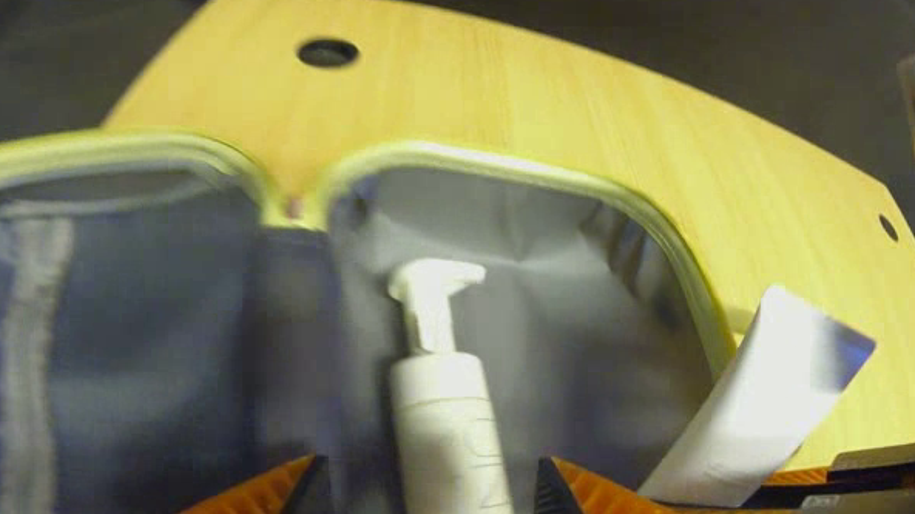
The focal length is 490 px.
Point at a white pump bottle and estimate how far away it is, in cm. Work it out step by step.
Position in the image: (449, 466)
Edge pixels: (397, 438), (494, 425)
Size in pixels = sqrt((494 - 397)^2 + (438 - 425)^2) = 98 px
Real size: about 4.2 cm
Distance from the camera = focal length * real size / size in pixels = 490 * 4.2 / 98 = 21.0 cm
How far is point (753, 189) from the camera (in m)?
0.44
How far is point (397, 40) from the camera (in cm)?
41.1
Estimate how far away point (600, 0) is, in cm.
43.5
